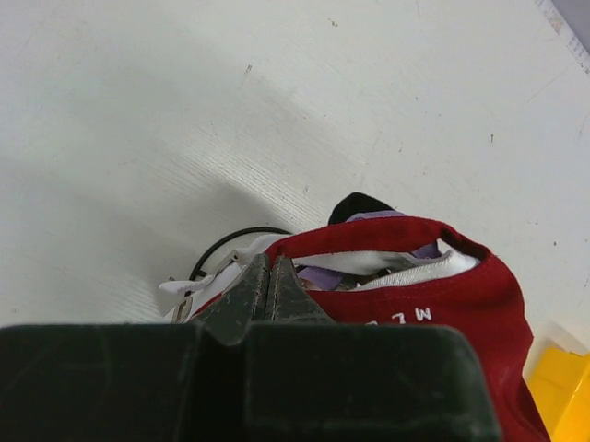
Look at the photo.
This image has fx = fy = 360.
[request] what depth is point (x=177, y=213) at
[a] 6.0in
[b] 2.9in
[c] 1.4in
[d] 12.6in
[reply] d
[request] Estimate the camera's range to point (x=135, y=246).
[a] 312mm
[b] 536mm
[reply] a
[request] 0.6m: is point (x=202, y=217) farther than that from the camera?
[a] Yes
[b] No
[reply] b
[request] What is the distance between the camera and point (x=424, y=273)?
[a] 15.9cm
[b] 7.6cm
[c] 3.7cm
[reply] a
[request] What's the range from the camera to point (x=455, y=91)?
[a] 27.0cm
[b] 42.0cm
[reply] b
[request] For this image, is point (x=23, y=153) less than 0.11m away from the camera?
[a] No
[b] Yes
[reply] a
